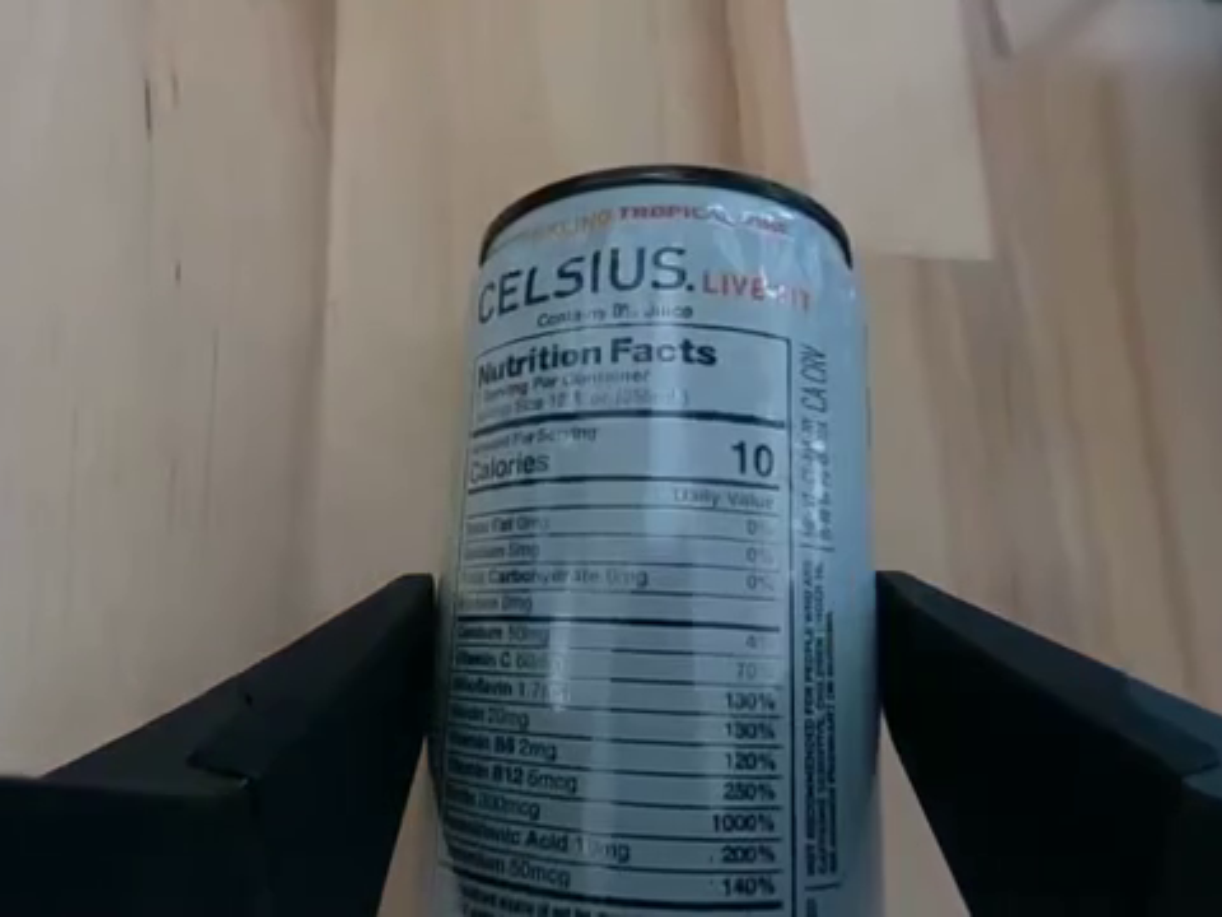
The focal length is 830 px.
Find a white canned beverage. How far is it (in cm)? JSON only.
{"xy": [655, 734], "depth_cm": 8.0}
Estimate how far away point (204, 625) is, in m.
0.124
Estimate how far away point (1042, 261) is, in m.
0.165
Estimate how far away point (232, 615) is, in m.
0.125
